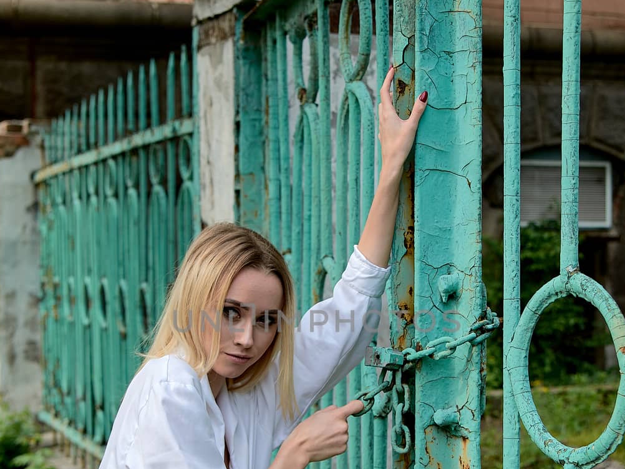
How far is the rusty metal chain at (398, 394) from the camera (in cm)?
167.3
